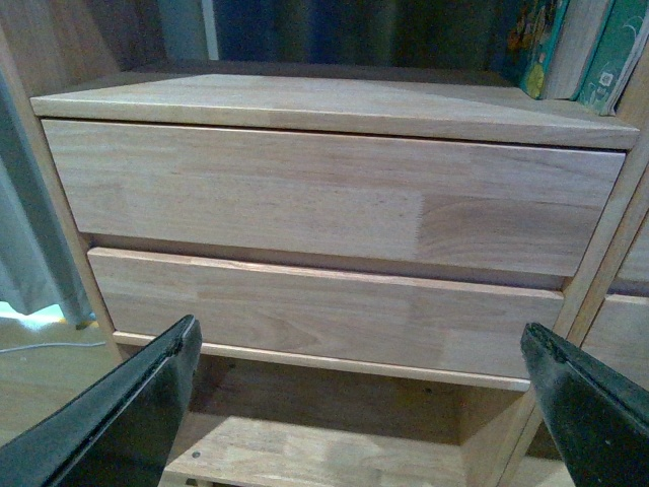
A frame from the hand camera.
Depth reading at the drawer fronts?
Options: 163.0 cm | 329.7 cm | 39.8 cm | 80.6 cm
39.8 cm
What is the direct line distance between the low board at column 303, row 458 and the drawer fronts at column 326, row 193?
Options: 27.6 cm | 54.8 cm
54.8 cm
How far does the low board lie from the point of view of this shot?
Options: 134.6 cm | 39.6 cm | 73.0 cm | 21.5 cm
73.0 cm
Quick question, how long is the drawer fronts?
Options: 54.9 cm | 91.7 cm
54.9 cm
